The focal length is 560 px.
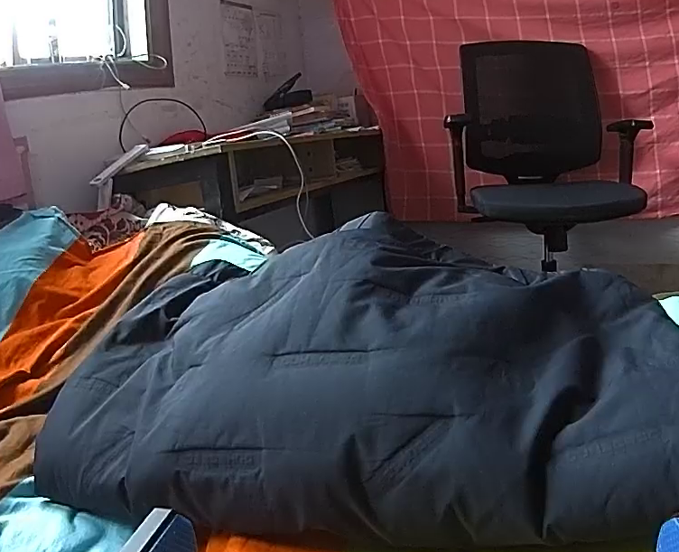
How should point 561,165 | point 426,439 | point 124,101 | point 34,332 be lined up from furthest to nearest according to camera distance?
point 561,165 > point 124,101 > point 34,332 > point 426,439

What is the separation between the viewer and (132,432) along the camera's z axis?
37.3 cm

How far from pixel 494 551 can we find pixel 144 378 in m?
0.29

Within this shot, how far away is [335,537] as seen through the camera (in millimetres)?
321

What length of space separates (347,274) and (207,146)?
873mm

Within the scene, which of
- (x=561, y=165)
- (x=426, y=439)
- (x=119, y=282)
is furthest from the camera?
(x=561, y=165)

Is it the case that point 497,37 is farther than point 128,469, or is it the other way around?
point 497,37

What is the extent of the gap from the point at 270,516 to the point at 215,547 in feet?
0.24

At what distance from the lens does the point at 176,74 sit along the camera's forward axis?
1.51 m

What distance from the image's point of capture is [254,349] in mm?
356

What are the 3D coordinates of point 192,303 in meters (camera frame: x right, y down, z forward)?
(-0.141, 0.023, 0.518)

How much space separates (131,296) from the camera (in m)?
0.73

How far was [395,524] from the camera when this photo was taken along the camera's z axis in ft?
0.90

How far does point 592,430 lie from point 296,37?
2.12m

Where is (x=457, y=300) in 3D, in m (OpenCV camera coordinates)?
(0.076, 0.015, 0.353)

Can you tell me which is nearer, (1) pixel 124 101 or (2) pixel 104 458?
(2) pixel 104 458

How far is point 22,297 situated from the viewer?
75.3 cm

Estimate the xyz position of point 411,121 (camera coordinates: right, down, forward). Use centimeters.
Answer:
(24.4, -56.1, 194.2)

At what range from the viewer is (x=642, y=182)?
1.69 meters

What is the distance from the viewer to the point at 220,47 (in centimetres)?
168.7

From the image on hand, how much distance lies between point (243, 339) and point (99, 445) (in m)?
0.14

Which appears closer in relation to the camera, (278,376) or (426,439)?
(426,439)

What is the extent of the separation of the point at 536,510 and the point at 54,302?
2.510 ft
